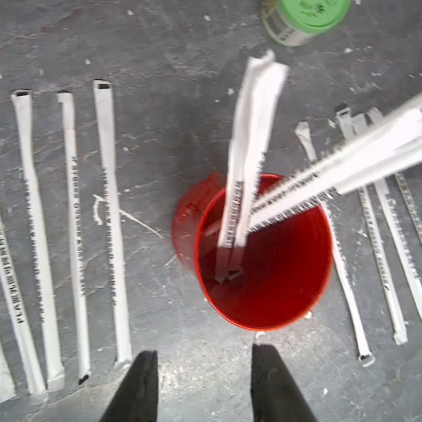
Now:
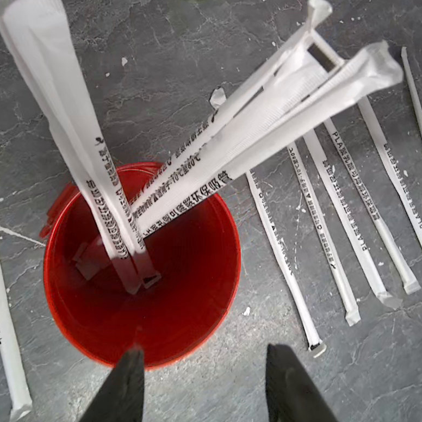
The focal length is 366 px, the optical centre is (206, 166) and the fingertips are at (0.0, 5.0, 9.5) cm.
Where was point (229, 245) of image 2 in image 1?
[323, 250]
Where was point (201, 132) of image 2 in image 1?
[326, 156]
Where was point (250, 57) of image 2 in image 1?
[331, 99]
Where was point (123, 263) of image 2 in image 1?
[224, 253]
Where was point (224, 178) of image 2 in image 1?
[333, 193]
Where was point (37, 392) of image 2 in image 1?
[136, 351]
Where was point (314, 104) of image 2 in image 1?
[418, 148]
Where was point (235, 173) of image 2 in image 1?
[345, 192]
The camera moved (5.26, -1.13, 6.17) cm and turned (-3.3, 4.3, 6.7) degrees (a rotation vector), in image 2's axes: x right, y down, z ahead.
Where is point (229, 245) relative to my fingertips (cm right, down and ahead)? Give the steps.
Match in image 1: (323, 250)
Lens distortion: small
With the camera's turn undone = (323, 250) rotated by (3.3, -4.3, -6.7) degrees = (300, 214)
Shift in x = 300 − 229 = 71 px
Pixels from centre = 300 − 206 = 94 px
Depth = (focal length × move right − pixels from centre × move ahead) / shift = (366 × 5.26 − 94 × 6.17) / 71 = (1925.16 − 579.98) / 71 = 1345.18 / 71 = 18.9 cm
Right of the camera ≈ 1.2 cm
Down from the camera ≈ 3.8 cm
Offset = (right, down, depth) − fingertips = (1.2, 3.8, 18.9) − (0.0, 5.0, 9.5) = (1.2, -1.2, 9.4) cm
Between the fingers? no
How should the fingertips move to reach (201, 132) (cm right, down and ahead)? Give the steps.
Match in image 1: (326, 156)
Lens distortion: small
With the camera's turn undone = (326, 156) rotated by (3.3, -4.3, -6.7) degrees = (294, 123)
Shift in x = 294 − 201 = 93 px
Pixels from centre = 294 − 206 = 88 px
Depth = (focal length × move right − pixels from centre × move ahead) / shift = (366 × 5.26 − 88 × 6.17) / 93 = (1925.16 − 542.96) / 93 = 1382.2 / 93 = 14.9 cm
Right of the camera = (x − centre x) × depth / focal length = (201 − 206) × 14.9 / 366 = -0.2 cm
Down from the camera = (y − centre y) × depth / focal length = (132 − 166) × 14.9 / 366 = -1.4 cm
Offset = (right, down, depth) − fingertips = (-0.2, -1.4, 14.9) − (0.0, 5.0, 9.5) = (-0.2, -6.4, 5.4) cm
Between the fingers? no
